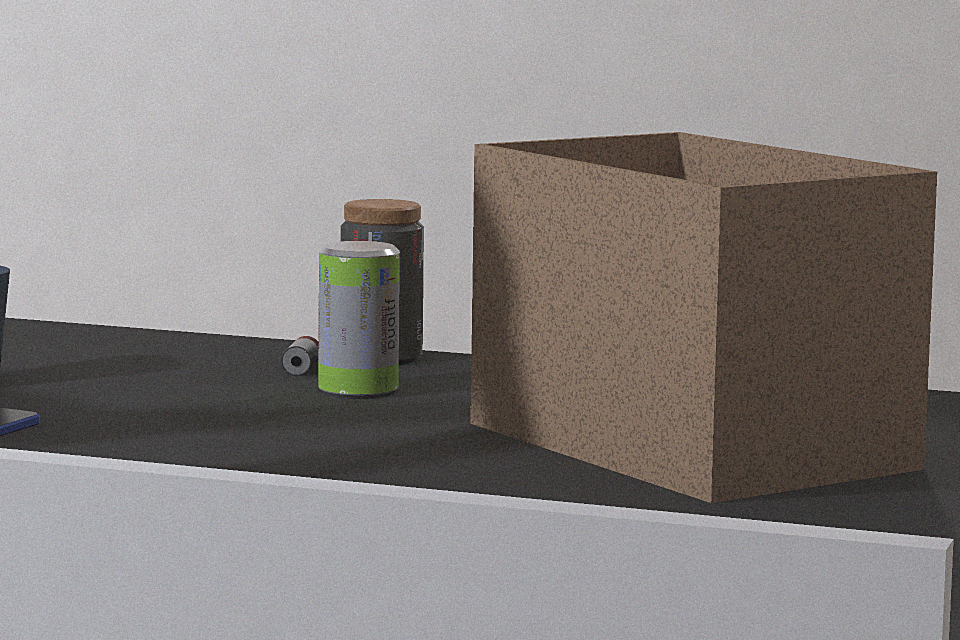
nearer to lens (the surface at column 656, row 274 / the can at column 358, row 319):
surface at column 656, row 274
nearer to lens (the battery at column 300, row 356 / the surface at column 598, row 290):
surface at column 598, row 290
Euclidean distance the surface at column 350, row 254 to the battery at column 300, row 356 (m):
0.15
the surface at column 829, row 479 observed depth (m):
1.92
